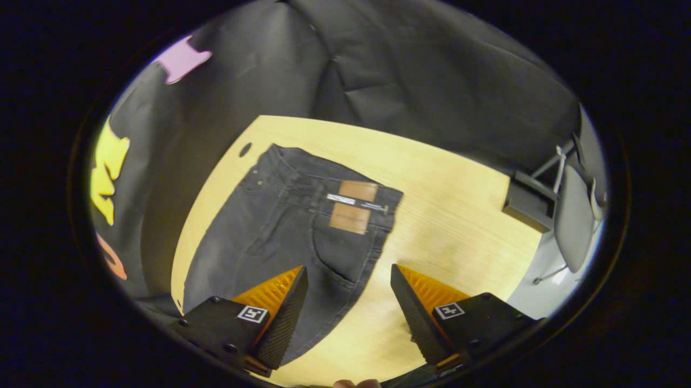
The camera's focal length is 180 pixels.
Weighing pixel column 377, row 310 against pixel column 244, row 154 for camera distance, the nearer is pixel column 377, row 310.
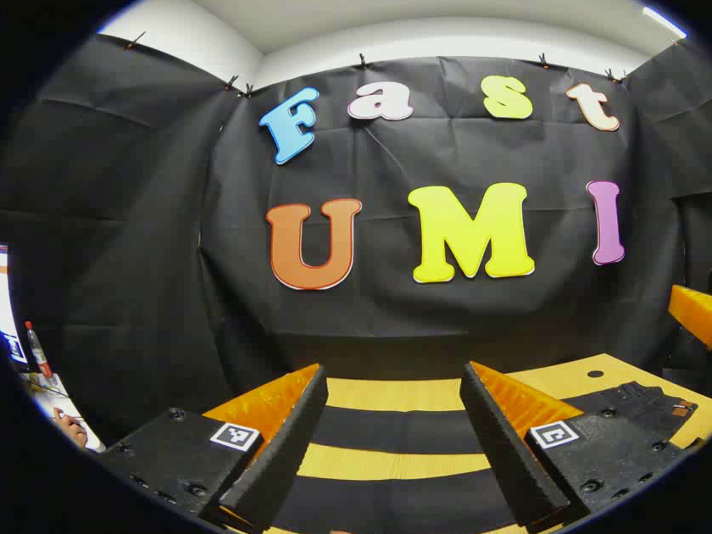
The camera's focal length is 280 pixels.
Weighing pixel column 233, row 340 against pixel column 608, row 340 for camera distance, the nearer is pixel column 608, row 340.
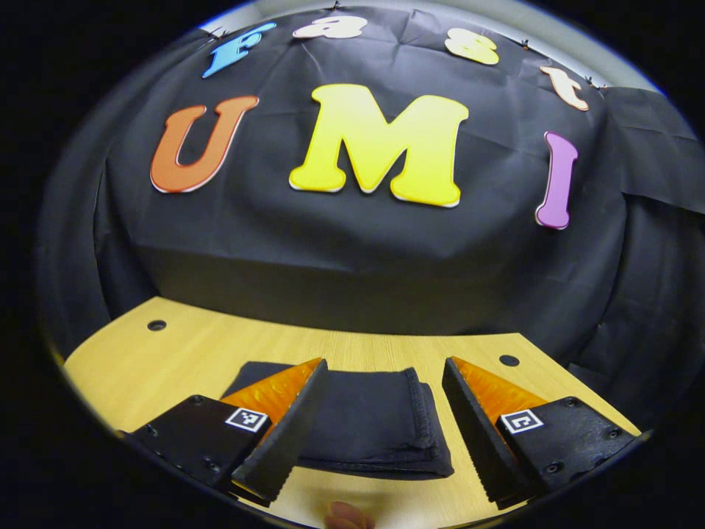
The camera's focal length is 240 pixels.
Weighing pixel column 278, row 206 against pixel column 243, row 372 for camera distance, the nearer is pixel column 243, row 372.
